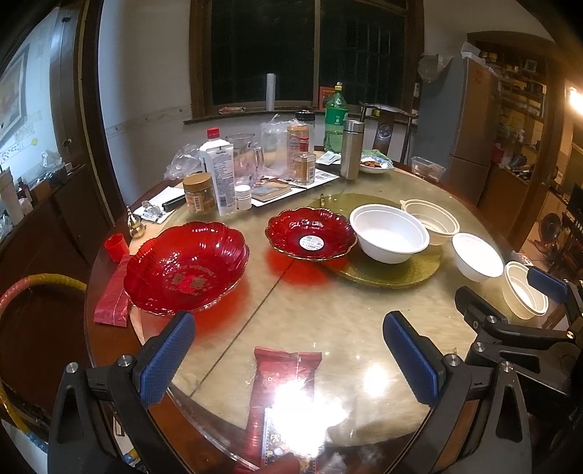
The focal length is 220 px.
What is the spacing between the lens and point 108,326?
0.916ft

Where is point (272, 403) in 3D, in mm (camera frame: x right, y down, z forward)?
(-18, 180, 212)

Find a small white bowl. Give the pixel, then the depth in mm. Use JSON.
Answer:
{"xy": [477, 257], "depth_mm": 355}

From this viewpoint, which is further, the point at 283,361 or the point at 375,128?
the point at 375,128

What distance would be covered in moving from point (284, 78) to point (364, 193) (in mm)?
1360

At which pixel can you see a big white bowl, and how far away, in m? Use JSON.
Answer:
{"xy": [388, 233], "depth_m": 0.425}

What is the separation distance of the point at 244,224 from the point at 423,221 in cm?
43.7

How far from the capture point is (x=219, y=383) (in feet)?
0.790

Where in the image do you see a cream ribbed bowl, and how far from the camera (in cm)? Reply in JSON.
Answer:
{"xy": [434, 221], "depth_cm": 47.2}

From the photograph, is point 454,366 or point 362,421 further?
point 362,421

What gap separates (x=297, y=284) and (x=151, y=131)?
1.710m

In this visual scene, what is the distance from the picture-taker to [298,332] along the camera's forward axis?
30.8cm

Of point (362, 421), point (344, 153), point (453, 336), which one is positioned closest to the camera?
point (362, 421)

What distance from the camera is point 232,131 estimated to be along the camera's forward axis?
1.475 meters

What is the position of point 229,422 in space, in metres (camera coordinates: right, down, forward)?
(-0.071, 0.210, 0.201)

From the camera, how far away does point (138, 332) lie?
286mm

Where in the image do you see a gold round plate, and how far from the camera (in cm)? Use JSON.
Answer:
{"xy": [386, 272], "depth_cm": 37.2}

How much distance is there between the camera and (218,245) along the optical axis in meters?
0.372

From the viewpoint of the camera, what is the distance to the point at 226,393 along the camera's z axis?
231 mm

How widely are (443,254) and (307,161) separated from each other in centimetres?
42.5

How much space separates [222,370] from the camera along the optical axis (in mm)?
255

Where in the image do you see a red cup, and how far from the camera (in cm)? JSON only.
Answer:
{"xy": [117, 246], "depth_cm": 39.1}
